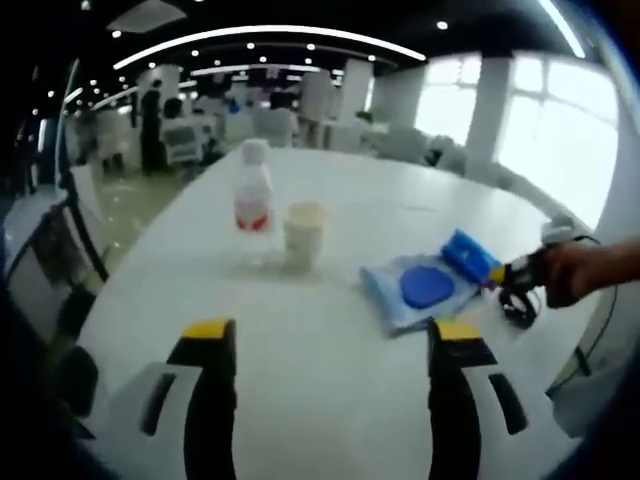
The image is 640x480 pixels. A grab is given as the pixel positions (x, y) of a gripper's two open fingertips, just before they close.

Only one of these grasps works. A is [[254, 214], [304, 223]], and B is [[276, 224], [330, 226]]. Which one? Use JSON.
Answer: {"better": "B", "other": "finger_hits_object"}

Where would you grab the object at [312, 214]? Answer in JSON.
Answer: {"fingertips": [[276, 228], [330, 232]]}

